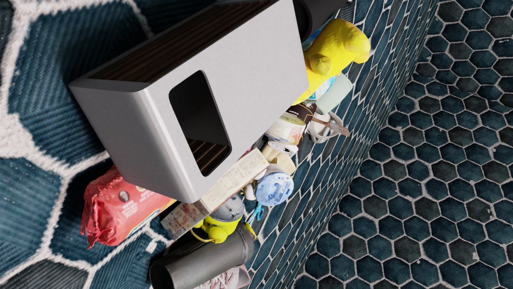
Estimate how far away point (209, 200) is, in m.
0.571
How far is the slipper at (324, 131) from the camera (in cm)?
112.1
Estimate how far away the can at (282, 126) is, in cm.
71.1
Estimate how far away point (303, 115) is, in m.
0.775
